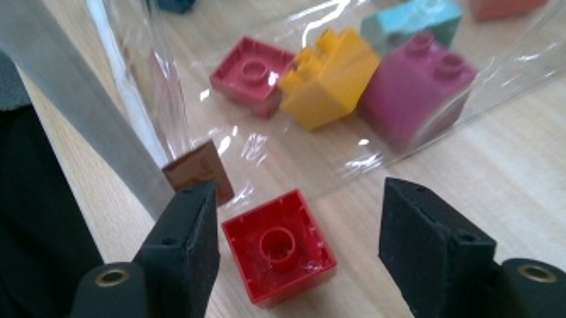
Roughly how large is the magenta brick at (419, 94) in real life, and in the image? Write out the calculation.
Real size ~ 4.0 cm
Edges: (383, 60), (451, 124)
Size in pixels = sqrt((451 - 383)**2 + (124 - 60)**2) = 93 px
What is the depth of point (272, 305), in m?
0.14
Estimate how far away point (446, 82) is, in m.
0.14
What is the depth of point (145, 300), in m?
0.06
